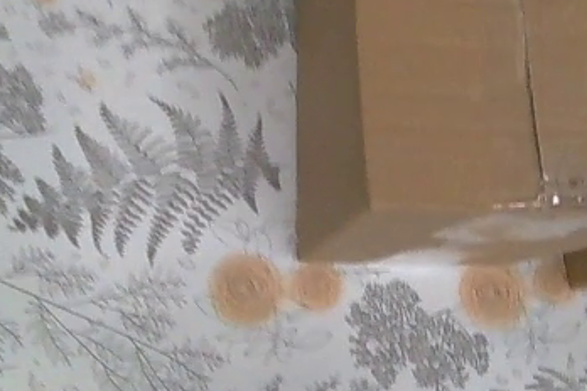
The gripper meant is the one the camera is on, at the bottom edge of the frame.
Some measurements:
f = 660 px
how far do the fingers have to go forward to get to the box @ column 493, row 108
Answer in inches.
Approximately 6.2 in.
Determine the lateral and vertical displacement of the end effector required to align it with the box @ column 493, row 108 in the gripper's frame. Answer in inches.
Right: 2.9 in, down: 1.1 in.
